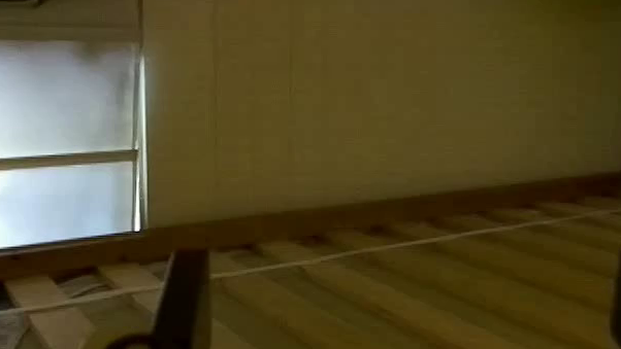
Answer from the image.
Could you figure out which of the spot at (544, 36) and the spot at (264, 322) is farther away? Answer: The spot at (544, 36)
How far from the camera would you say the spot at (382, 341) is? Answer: 1.012 m
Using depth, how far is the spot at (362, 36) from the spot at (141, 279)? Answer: 0.634 m
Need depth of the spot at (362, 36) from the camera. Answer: 1.455 m
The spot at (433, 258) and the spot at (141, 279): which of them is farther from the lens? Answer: The spot at (433, 258)
